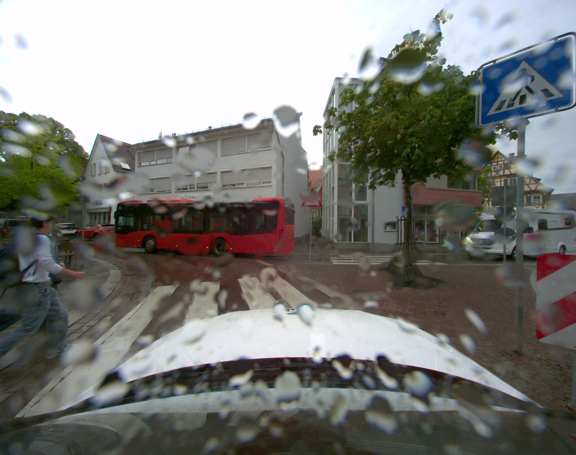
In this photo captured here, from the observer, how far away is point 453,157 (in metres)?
5.09

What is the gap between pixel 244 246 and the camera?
10747 millimetres

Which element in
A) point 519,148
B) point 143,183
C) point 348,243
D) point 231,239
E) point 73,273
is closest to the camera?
point 519,148

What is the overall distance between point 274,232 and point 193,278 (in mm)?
5006

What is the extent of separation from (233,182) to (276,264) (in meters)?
9.85

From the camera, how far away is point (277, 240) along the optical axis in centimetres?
1035

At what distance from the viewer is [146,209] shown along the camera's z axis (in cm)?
1203

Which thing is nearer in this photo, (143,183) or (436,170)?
(436,170)

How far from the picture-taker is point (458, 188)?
55.7ft

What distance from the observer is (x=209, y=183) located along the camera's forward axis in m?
18.3

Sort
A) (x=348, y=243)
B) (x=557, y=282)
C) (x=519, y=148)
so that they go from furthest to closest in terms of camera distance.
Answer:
(x=348, y=243) > (x=557, y=282) > (x=519, y=148)

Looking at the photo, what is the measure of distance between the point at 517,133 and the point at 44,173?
16522 millimetres

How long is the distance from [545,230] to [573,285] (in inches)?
319

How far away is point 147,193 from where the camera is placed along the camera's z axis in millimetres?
21127

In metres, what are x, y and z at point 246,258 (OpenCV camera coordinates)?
(-2.27, 1.58, 10.76)

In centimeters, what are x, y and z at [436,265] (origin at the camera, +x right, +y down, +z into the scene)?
(562, 152, 836)

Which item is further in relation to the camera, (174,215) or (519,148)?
(174,215)

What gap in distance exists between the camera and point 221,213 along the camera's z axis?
36.6ft

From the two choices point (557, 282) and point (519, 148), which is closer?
point (519, 148)

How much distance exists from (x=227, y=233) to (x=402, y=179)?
8.17 metres

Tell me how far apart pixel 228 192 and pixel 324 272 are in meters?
12.6

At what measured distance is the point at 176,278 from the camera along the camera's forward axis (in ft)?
37.6

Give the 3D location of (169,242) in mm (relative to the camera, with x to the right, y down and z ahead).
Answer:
(-6658, 880, 11728)
